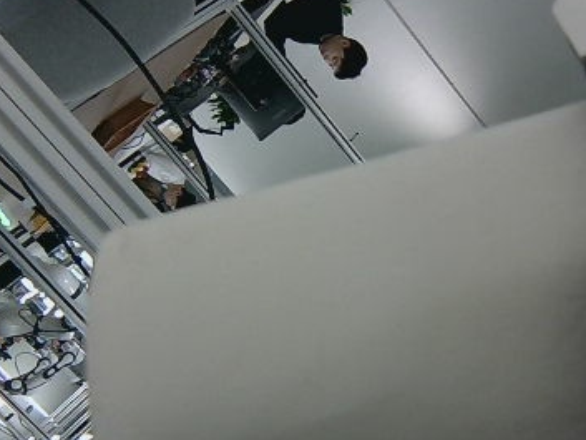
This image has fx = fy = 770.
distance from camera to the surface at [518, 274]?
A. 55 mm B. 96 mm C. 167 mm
B. 96 mm

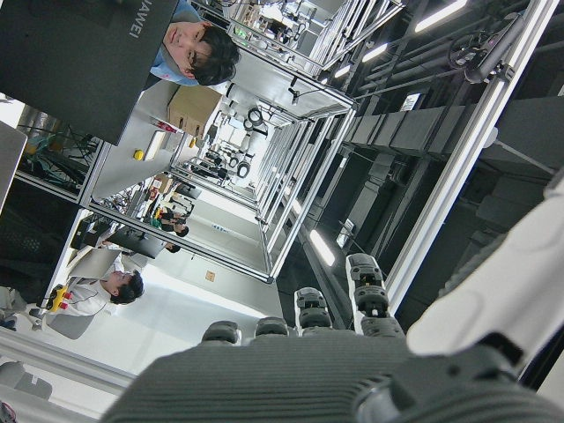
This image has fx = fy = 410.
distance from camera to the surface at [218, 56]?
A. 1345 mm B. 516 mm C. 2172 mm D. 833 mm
A. 1345 mm

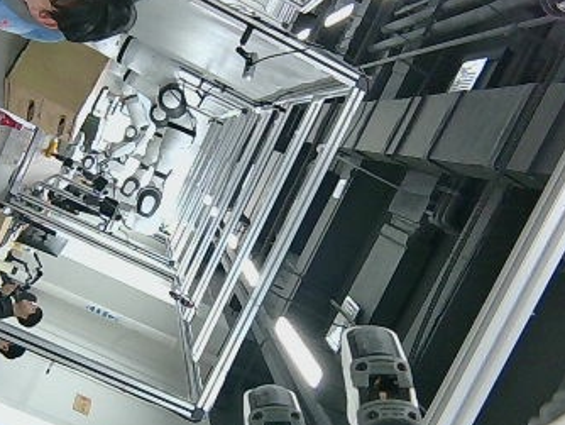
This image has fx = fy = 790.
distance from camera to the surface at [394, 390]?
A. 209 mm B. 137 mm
A. 209 mm

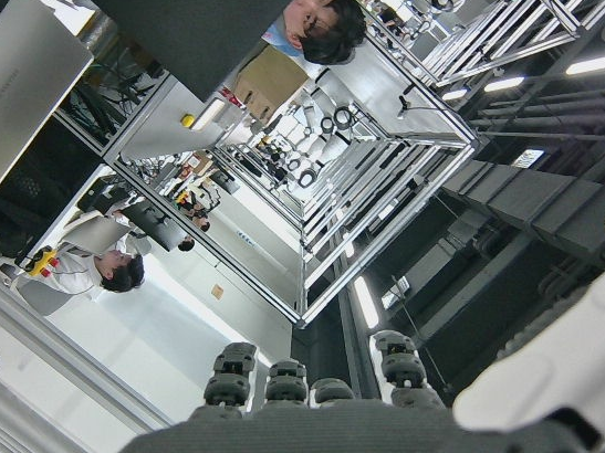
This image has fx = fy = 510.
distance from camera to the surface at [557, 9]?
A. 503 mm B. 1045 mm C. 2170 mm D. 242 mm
C. 2170 mm

